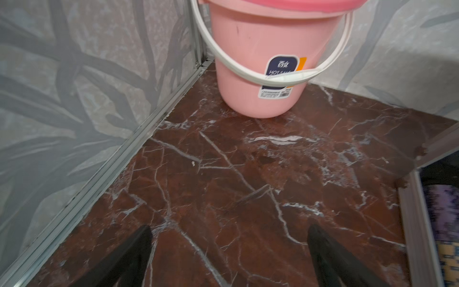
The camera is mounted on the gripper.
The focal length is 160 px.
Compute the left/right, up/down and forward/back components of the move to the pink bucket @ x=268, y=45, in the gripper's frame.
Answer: Right: 4.8 cm, up: 9.8 cm and forward: 15.9 cm.
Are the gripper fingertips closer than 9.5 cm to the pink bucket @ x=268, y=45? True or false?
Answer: False.
